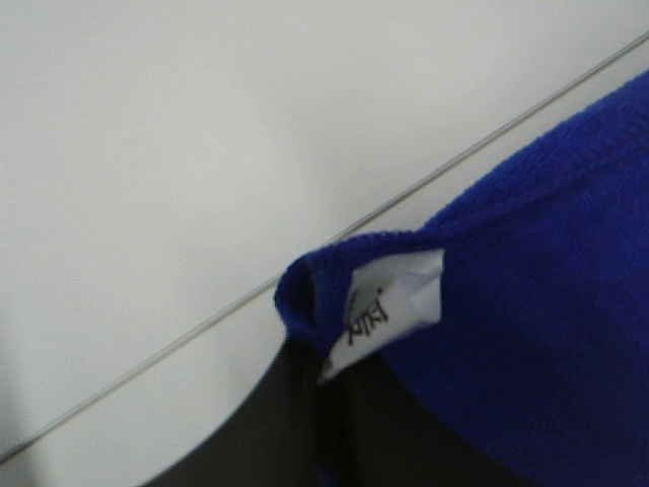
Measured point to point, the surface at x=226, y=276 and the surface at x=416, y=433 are 18 cm apart.
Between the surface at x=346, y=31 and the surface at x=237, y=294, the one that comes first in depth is the surface at x=237, y=294.
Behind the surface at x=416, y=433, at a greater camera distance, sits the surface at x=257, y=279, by 16 cm.
